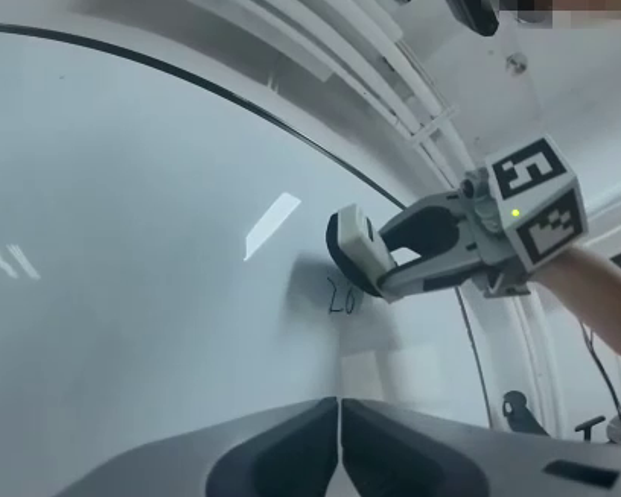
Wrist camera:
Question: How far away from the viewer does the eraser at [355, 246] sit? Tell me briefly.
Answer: Roughly 197 millimeters.

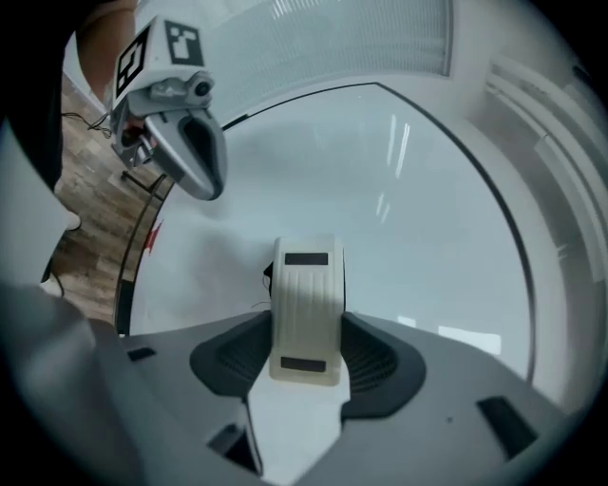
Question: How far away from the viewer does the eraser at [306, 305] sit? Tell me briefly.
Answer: Roughly 94 millimeters.

